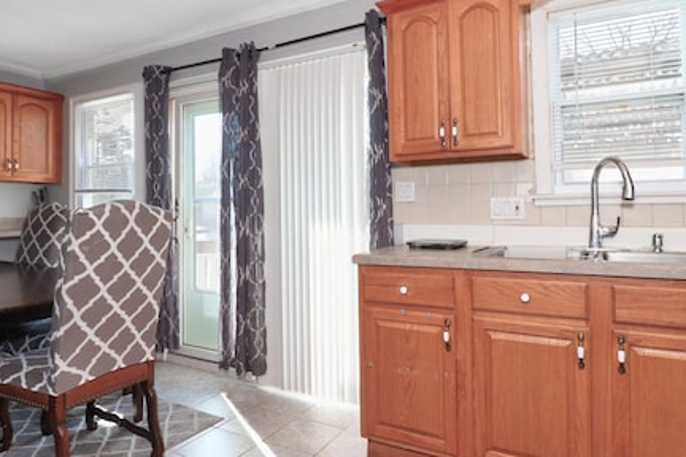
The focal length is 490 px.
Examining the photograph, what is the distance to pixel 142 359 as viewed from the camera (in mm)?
2104

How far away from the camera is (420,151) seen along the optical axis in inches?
95.0

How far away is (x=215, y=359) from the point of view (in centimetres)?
354

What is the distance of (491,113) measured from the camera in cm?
226

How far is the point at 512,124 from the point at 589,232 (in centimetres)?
60

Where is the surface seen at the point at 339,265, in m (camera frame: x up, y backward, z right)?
(-0.22, -2.97, -0.03)

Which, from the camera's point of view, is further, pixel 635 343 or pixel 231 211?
pixel 231 211

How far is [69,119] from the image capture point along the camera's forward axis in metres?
4.24

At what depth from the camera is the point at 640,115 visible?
2.31m

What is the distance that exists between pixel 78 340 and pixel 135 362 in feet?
1.06

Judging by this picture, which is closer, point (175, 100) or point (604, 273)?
point (604, 273)

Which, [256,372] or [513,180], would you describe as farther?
[256,372]

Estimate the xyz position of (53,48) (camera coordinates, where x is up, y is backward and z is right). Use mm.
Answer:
(1466, -3765, -2359)

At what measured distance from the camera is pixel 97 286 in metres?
1.83

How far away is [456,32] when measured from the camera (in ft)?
7.53

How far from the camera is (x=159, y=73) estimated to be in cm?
355

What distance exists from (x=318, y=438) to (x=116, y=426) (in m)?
1.09

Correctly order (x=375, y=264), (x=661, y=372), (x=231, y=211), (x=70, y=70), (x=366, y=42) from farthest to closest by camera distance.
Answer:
(x=70, y=70) → (x=231, y=211) → (x=366, y=42) → (x=375, y=264) → (x=661, y=372)

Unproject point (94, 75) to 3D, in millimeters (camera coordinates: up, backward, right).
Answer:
(1341, -4080, -2175)

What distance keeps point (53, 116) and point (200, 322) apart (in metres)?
2.36

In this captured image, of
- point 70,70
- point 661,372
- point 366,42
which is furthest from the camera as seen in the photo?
point 70,70

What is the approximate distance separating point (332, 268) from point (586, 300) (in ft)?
4.93

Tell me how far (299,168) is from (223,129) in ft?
2.03
